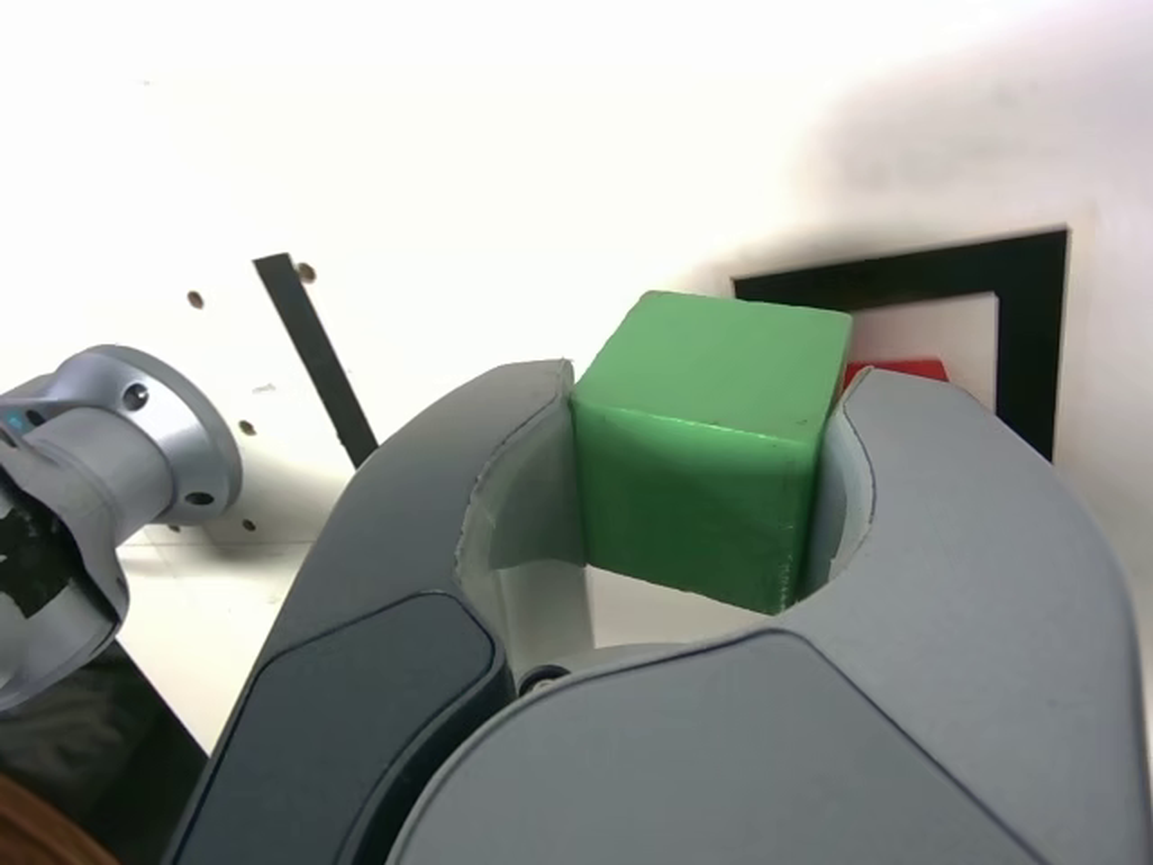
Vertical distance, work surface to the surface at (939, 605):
18.1cm
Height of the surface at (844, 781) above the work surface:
20.0cm
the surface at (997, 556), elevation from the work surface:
17.3cm
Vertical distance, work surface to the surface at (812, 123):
0.0cm
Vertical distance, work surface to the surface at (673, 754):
20.1cm
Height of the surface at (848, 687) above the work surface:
19.2cm
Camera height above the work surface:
23.5cm
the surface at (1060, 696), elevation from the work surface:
18.9cm
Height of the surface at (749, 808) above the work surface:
20.4cm
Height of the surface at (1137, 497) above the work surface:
0.0cm
